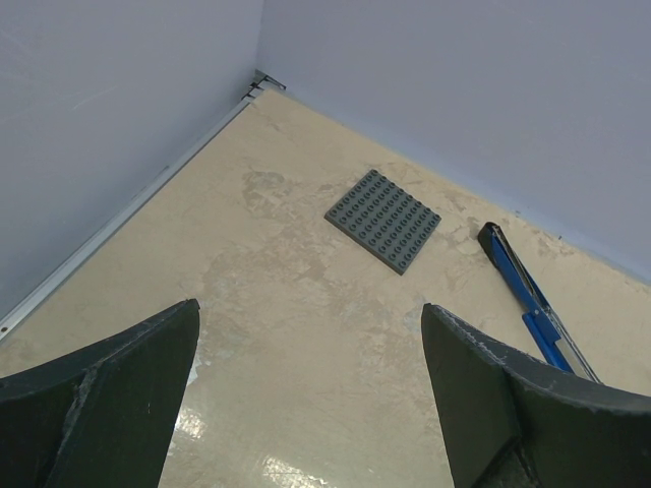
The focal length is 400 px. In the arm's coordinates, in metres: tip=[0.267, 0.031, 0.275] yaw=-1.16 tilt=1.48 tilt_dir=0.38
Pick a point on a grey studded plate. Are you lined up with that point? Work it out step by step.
Grey studded plate: pixel (376, 214)
Where the gripper would land if lowered straight down: (242, 442)
Error right in the image ≈ 0.146 m
Error up in the image ≈ 0.290 m
Image right, in the arm's axes = (cos(yaw), sin(yaw)) = (cos(-1.16), sin(-1.16)) = (0.399, -0.917)
Image up, in the arm's axes = (-sin(yaw), cos(yaw)) = (0.917, 0.399)
Move = error right × image right + error up × image up = 0.146 × (0.399, -0.917) + 0.290 × (0.917, 0.399) = (0.324, -0.018) m
New position = tip + move = (0.267, 0.031) + (0.324, -0.018) = (0.591, 0.013) m
Distance to move = √(0.324² + (-0.018)²) = 0.324 m
Lined up (within 0.02 m)? 0.324 ≥ 0.02, so no
